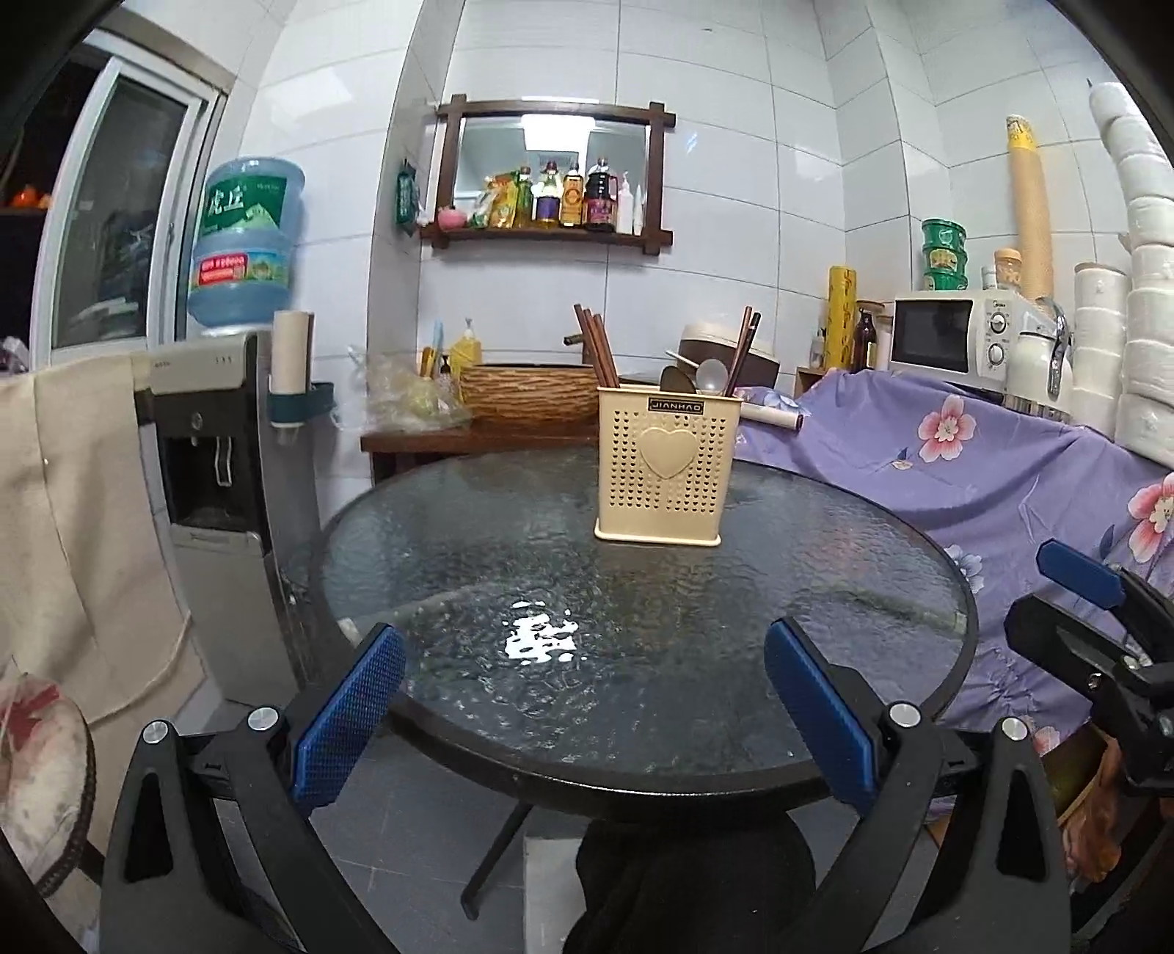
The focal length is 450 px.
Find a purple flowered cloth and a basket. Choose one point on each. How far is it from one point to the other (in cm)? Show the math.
Purple flowered cloth: at (960, 448), depth ≈ 69.1 cm
Basket: at (666, 448), depth ≈ 43.1 cm
Gap across the image ≈ 69.9 cm
Depth gap = 69.1 − 43.1 = 26.0 cm
Straight-line distance = √(gap across the image² + depth gap²) = √(69.9² + 26.0²) = 74.6 cm
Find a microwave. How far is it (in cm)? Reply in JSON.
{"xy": [947, 336], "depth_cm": 80.8}
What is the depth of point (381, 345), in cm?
101.4
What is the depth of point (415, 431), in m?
0.972
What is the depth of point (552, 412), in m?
1.004
